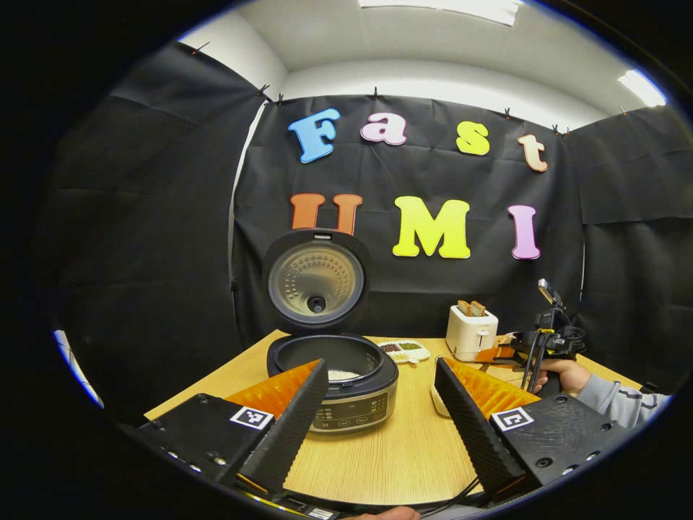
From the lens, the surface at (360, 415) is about 0.282 m away.
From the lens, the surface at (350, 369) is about 0.464 m away.
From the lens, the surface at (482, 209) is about 0.870 m away.
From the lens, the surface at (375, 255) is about 0.911 m away.
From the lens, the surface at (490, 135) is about 0.856 m away.
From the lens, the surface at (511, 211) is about 0.825 m away.
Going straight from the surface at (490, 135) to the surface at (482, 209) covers 0.502 m.
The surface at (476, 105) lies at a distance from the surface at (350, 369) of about 1.528 m.
